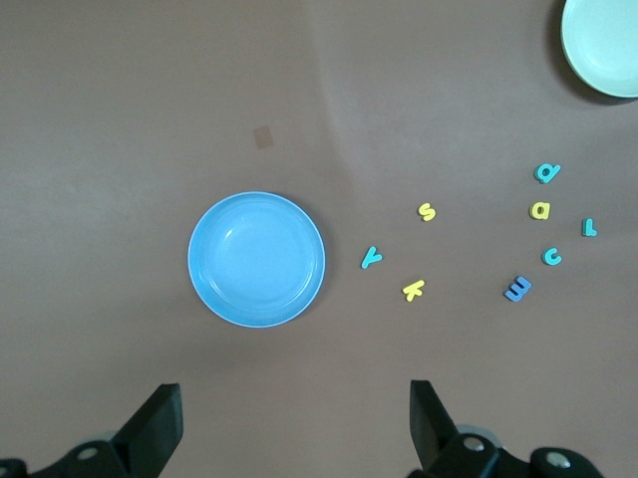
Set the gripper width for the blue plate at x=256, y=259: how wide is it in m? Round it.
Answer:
0.20 m.
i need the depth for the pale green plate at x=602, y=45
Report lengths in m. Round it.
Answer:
0.53 m.
